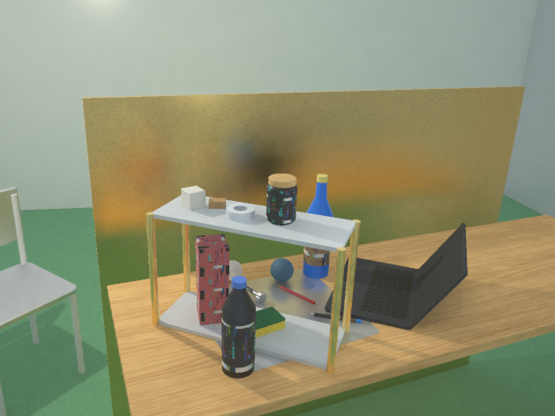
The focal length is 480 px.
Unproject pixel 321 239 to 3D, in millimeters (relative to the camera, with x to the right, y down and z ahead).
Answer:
(88, 63, 973)

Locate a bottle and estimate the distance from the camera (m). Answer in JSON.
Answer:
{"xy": [238, 331], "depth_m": 0.963}

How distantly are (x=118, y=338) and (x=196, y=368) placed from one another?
0.707 feet

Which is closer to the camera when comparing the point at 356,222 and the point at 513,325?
the point at 356,222

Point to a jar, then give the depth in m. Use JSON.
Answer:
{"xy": [281, 199], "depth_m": 1.003}

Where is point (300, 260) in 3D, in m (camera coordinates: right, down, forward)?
(0.071, 0.164, 1.512)

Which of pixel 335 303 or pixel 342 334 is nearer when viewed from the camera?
pixel 335 303

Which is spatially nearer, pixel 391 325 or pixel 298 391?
pixel 298 391

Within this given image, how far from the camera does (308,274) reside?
1411 millimetres

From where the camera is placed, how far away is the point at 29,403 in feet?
6.95

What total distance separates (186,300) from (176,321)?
0.313 ft

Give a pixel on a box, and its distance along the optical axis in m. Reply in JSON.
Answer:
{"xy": [212, 277], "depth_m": 1.114}

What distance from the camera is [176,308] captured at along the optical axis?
3.984ft

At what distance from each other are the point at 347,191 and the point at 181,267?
0.67 m

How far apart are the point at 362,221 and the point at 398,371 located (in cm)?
89.1

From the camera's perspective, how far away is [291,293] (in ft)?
4.33

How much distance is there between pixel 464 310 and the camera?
50.53 inches

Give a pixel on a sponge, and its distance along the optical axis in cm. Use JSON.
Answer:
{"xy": [268, 322], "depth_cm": 113.0}

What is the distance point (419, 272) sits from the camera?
142.6cm

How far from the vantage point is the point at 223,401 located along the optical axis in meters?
0.94

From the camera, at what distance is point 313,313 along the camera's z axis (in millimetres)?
1225
